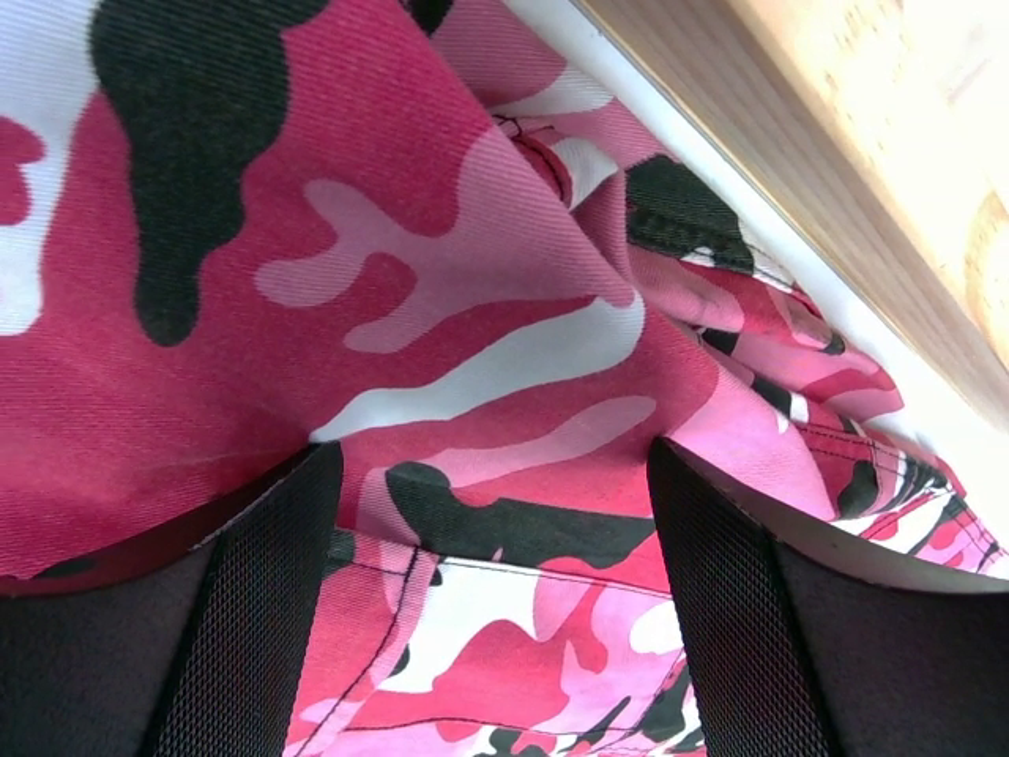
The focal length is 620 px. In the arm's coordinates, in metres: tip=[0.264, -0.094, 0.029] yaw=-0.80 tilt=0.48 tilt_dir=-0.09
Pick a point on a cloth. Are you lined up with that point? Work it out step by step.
Cloth: pixel (366, 224)
Going straight down, the gripper lands at: (492, 457)
Offset right in the picture ≈ -0.027 m
Offset up in the picture ≈ 0.067 m
Picture right, in the arm's axes = (cos(yaw), sin(yaw)) = (cos(-0.80), sin(-0.80)) = (0.697, -0.717)
Picture up, in the arm's axes = (-sin(yaw), cos(yaw)) = (0.717, 0.697)
Move = offset right × picture right + offset up × picture up = -0.027 × (0.697, -0.717) + 0.067 × (0.717, 0.697) = (0.029, 0.066) m
New position = tip + move = (0.264, -0.094) + (0.029, 0.066) = (0.293, -0.028) m
Length of the move = √(0.029² + 0.066²) = 0.072 m
Lined up (within 0.02 m)? 0.072 ≥ 0.02, so no
